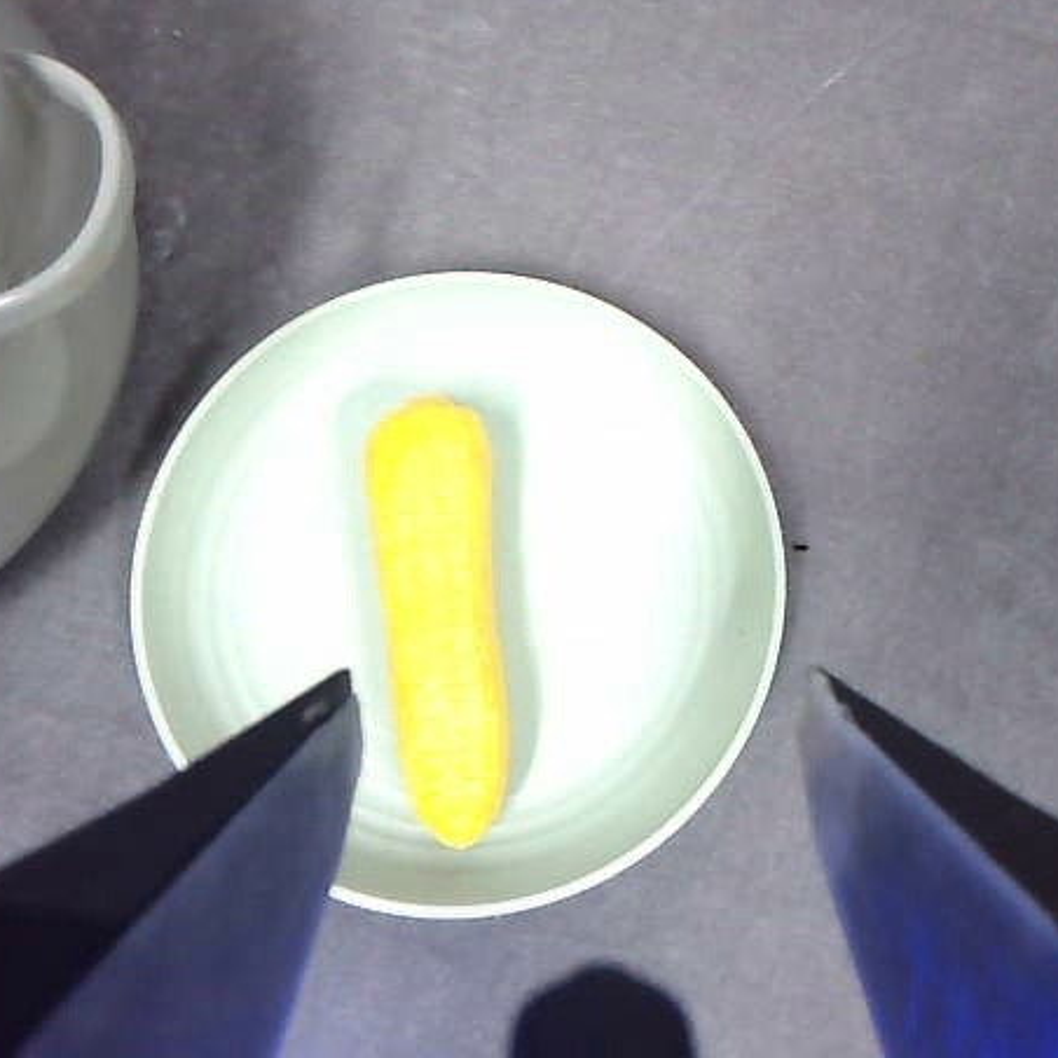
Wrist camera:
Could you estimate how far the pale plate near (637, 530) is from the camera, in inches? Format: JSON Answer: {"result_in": 14.0}
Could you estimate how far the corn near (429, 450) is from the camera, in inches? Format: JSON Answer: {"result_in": 12.7}
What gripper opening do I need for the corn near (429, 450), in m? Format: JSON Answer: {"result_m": 0.033}
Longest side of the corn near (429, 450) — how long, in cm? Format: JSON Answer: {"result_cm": 13.5}
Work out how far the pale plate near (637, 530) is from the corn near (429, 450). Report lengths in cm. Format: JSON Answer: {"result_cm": 7.7}
